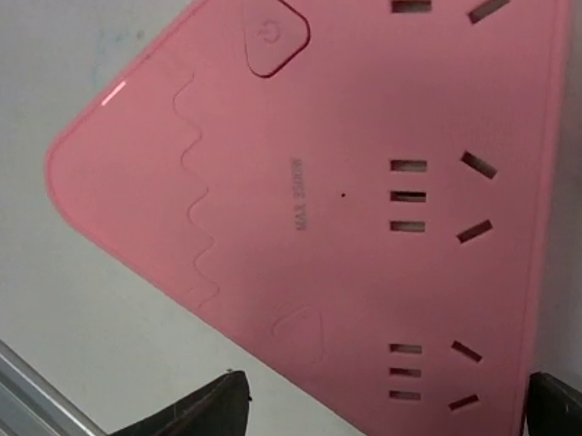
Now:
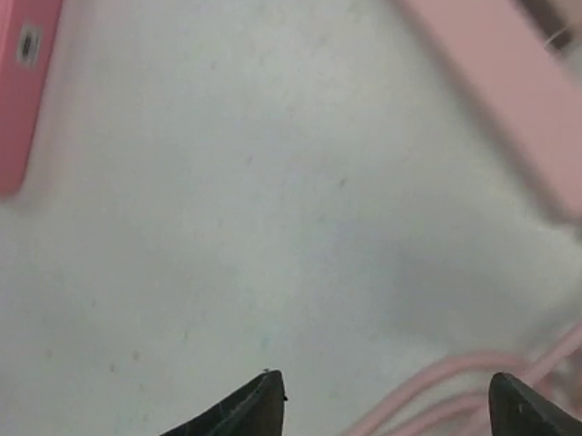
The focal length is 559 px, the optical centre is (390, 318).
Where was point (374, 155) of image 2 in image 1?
out of view
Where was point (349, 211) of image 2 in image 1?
out of view
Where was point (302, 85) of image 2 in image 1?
out of view
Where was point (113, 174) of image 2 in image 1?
out of view
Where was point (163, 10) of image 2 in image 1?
out of view
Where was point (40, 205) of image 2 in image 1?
out of view
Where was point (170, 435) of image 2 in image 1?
on the gripper
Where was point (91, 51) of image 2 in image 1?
out of view
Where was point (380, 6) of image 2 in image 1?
out of view
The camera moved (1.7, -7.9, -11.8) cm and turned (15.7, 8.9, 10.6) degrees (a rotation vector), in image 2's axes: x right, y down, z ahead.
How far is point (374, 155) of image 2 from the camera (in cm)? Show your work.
Same point in image 1: out of view, so can't triangulate
Depth by eye ≈ 23.7 cm
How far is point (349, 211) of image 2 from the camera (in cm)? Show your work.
Same point in image 1: out of view, so can't triangulate
Depth by eye ≈ 24.3 cm
